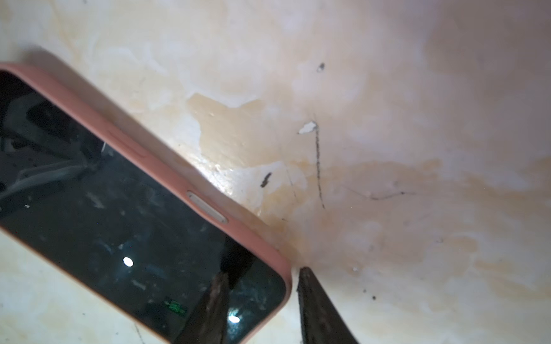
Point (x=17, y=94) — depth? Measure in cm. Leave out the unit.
7.4
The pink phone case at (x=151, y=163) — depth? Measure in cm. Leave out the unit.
8.6
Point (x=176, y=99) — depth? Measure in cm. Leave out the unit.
8.3
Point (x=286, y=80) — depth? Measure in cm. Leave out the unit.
7.9
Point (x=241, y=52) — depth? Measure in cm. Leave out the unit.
7.6
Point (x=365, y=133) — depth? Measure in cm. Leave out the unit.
8.3
